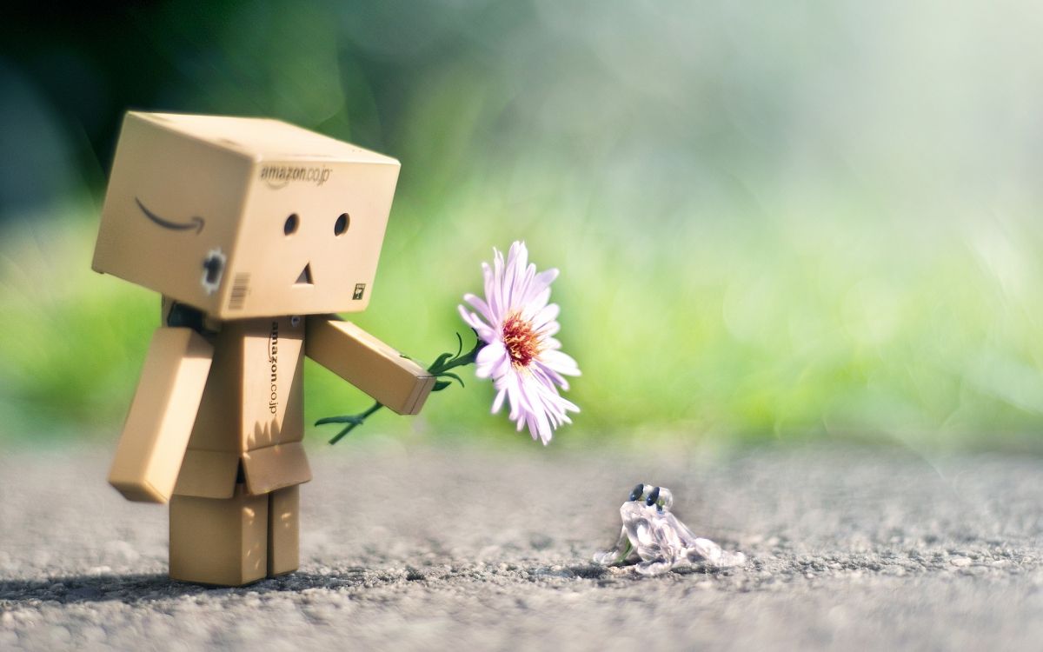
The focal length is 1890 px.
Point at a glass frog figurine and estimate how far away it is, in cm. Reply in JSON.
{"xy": [661, 537], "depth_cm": 32.5}
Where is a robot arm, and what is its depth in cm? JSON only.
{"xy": [161, 416], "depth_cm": 29.6}
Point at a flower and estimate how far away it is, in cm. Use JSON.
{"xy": [521, 342], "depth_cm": 32.1}
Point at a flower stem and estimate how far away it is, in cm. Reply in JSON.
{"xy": [434, 370], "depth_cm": 32.1}
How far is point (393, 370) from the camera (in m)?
0.318
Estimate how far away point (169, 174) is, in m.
0.303
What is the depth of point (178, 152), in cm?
30.1
